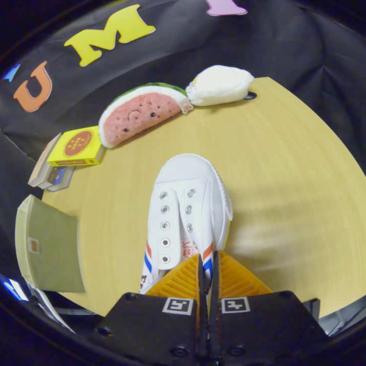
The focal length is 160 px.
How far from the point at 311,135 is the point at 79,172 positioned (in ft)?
2.413

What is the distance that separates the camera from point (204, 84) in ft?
1.162

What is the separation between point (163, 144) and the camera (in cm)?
42.5

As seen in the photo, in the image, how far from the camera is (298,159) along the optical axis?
0.246 metres

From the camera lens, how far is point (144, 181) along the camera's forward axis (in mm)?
377

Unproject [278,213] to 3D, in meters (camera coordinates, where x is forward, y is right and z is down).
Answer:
(0.217, 0.145, 0.055)

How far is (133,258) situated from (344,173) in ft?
1.469

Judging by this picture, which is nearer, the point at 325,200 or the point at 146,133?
the point at 325,200

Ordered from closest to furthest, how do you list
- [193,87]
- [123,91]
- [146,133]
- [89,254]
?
1. [89,254]
2. [193,87]
3. [146,133]
4. [123,91]

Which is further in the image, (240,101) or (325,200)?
(240,101)

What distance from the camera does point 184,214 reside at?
0.150 meters

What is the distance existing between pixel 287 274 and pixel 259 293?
159 millimetres

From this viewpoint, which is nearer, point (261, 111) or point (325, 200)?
point (325, 200)

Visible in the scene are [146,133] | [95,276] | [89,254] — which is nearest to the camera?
[95,276]

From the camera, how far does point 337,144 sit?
21.8 centimetres

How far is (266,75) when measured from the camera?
0.504m

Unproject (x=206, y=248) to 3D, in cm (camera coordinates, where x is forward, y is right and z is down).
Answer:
(12.6, 1.8, 6.3)

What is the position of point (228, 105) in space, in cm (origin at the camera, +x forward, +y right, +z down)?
(42.2, 12.5, -26.6)

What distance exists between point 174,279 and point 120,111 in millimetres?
466

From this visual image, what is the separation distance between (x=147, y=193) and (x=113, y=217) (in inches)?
4.43

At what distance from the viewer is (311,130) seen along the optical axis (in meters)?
0.264

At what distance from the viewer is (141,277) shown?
0.822 feet

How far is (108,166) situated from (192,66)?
1.799ft
